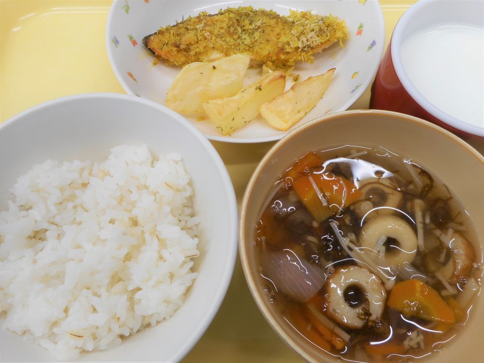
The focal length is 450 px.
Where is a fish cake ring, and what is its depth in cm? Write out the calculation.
Location: (355, 296)
Edge pixels: (337, 268), (372, 325)
Size in the image = √((372 − 337)² + (325 − 268)²) = 67 px
Physical size ≈ 2.7 cm
Depth = focal length × physical size / size in the image = 450 × 2.7 / 67 = 18.1 cm
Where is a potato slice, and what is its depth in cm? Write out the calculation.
Location: (206, 83)
Edge pixels: (166, 103), (249, 61)
Size in the image = √((249 − 166)² + (103 − 61)²) = 93 px
Physical size ≈ 5.0 cm
Depth = focal length × physical size / size in the image = 450 × 5.0 / 93 = 24.2 cm
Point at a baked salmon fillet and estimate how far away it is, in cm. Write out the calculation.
Location: (247, 37)
Edge pixels: (143, 41), (347, 32)
Size in the image = √((347 − 143)² + (41 − 32)²) = 204 px
Physical size ≈ 11.7 cm
Depth = focal length × physical size / size in the image = 450 × 11.7 / 204 = 25.8 cm
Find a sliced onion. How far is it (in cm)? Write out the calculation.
Location: (293, 275)
Edge pixels: (264, 257), (319, 290)
Size in the image = √((319 − 264)² + (290 − 257)²) = 64 px
Physical size ≈ 2.7 cm
Depth = focal length × physical size / size in the image = 450 × 2.7 / 64 = 19.0 cm
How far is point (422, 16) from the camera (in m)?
0.202
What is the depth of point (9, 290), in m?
0.181
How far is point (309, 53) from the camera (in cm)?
25.8
